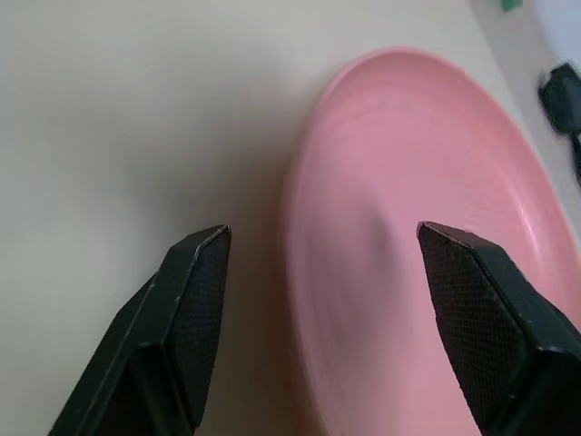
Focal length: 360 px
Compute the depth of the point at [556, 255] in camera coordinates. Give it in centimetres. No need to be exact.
21 cm.
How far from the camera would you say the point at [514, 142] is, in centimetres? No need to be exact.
20 cm.
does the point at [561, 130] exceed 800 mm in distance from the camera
No.
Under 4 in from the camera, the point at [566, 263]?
No.
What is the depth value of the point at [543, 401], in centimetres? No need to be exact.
6 cm.
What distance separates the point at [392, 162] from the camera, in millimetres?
156 mm.
